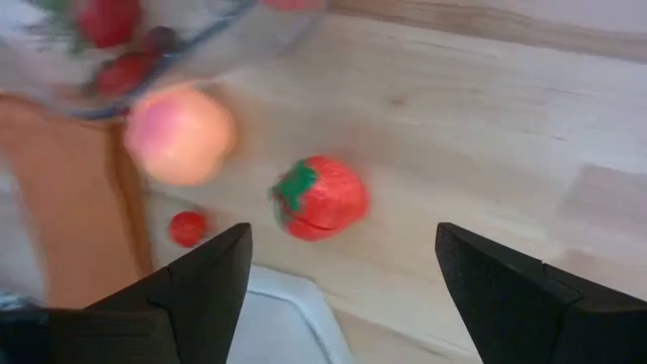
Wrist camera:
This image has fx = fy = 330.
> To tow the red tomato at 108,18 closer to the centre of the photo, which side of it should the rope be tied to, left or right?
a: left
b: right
b
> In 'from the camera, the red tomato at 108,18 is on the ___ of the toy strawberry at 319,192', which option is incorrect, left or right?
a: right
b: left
a
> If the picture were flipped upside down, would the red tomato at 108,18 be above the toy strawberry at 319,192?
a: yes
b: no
b
